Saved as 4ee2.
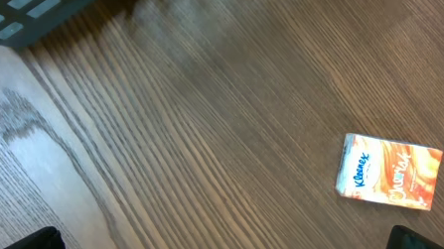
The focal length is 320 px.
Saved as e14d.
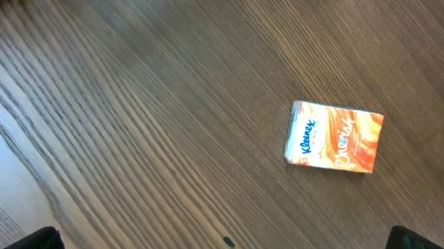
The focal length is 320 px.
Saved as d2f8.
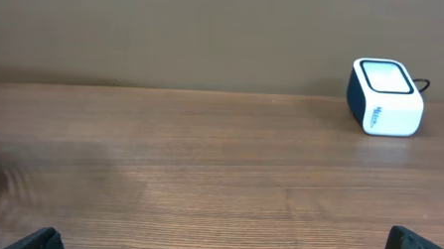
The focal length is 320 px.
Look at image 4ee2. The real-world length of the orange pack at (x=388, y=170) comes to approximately 7 centimetres.
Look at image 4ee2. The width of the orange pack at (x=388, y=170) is 5 centimetres.
